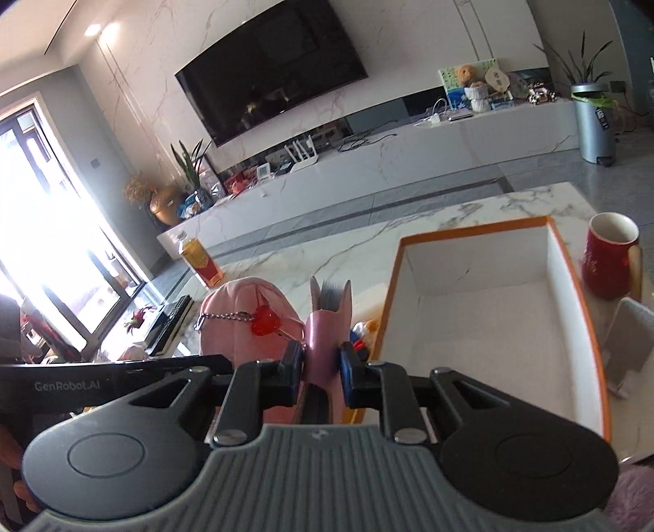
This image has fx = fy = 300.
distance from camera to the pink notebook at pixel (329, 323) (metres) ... 0.13
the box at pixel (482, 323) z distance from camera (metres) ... 0.38
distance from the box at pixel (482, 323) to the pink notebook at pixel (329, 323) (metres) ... 0.33
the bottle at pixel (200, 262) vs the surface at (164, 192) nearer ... bottle at pixel (200, 262)
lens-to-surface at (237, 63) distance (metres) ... 1.64
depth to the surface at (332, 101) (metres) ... 1.80
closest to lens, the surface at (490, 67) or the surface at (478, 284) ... surface at (478, 284)
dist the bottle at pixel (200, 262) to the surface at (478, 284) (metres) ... 0.71
